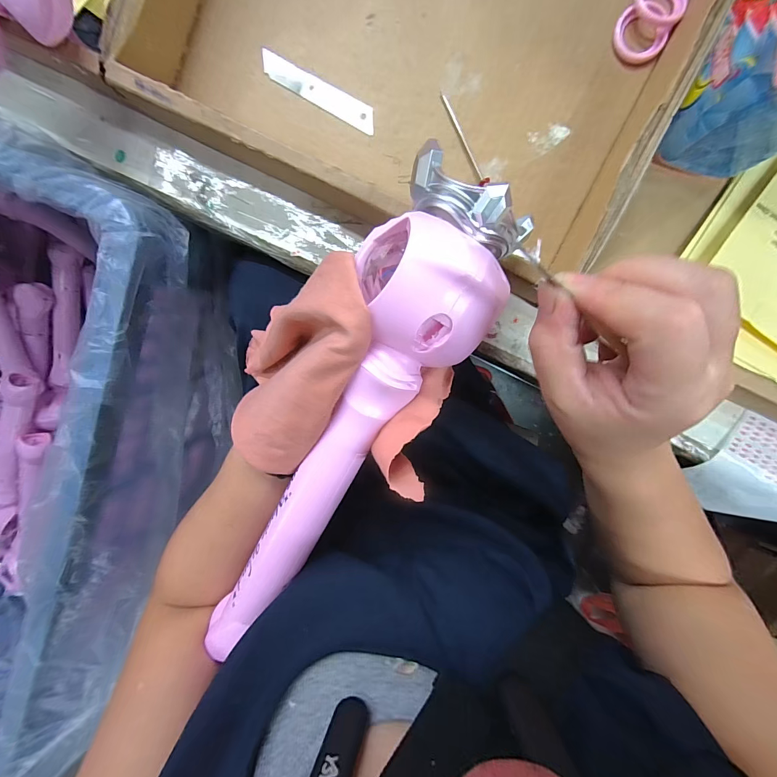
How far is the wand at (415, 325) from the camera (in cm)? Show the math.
Edge pixels: (507, 183), (208, 656)
Actual span ≈ 34.9 cm
Apparent span = √((507 − 208)² + (656 − 183)²) = 560 px
Focal length ≈ 350 px
Depth = focal length × actual span / apparent span = 350 × 34.9 / 560 = 21.8 cm
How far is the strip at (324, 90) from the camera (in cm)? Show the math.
Edge pixels: (262, 61), (373, 123)
Actual span ≈ 9.9 cm
Apparent span = √((373 − 262)² + (123 − 61)²) = 127 px
Depth = focal length × actual span / apparent span = 350 × 9.9 / 127 = 27.3 cm
